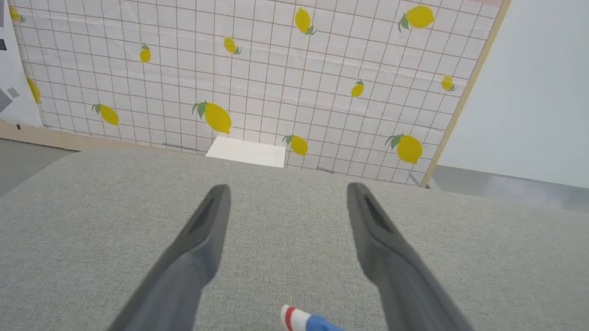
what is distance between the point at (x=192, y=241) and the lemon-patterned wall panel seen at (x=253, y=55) Approximately 78.9 cm
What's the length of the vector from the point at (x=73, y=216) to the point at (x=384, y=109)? Approximately 79.4 cm
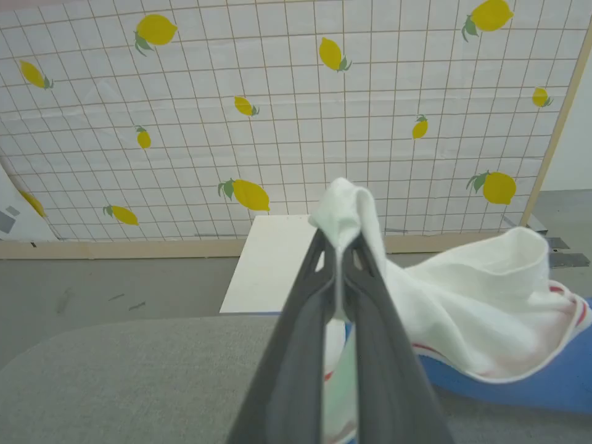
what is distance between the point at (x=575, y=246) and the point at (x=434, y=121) Approximately 57.5 cm
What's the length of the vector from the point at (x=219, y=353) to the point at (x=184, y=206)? Approximately 59.7 cm
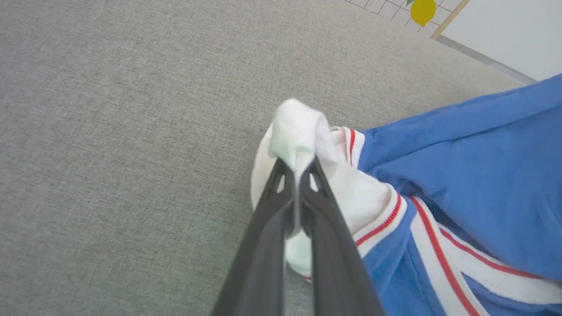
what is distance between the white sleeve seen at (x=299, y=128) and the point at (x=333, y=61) Approximately 18.4 cm
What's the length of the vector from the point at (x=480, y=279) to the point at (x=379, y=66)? Approximately 20.5 cm
